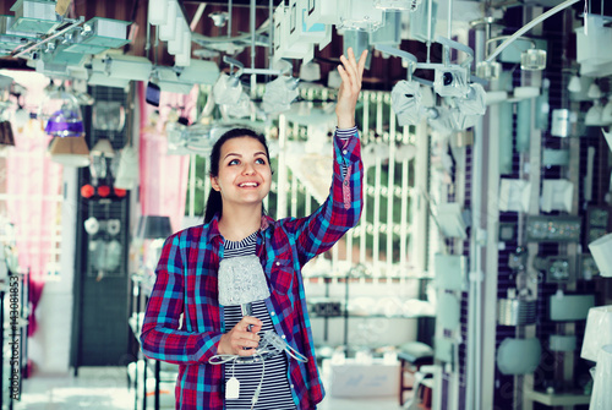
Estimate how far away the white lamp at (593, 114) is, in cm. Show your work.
Edge pixels: (595, 99), (595, 126)
Physical span ≈ 16.0 cm
Span in the image = 126 - 99 = 27 px
Focal length ≈ 770 px
Distance = focal length × physical span / span in the image = 770 × 16.0 / 27 = 456.3 cm
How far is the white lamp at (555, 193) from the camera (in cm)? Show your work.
Edge pixels: (557, 179), (557, 210)
Physical span ≈ 21.3 cm
Span in the image = 210 - 179 = 31 px
Distance = focal length × physical span / span in the image = 770 × 21.3 / 31 = 529.1 cm
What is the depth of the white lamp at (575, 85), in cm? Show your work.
Edge pixels: (574, 75), (574, 93)
Physical span ≈ 10.7 cm
Span in the image = 93 - 75 = 18 px
Distance = focal length × physical span / span in the image = 770 × 10.7 / 18 = 457.7 cm
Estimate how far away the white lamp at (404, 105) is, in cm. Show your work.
Edge pixels: (406, 80), (406, 125)
Physical span ≈ 16.6 cm
Span in the image = 125 - 80 = 45 px
Distance = focal length × physical span / span in the image = 770 × 16.6 / 45 = 284.0 cm
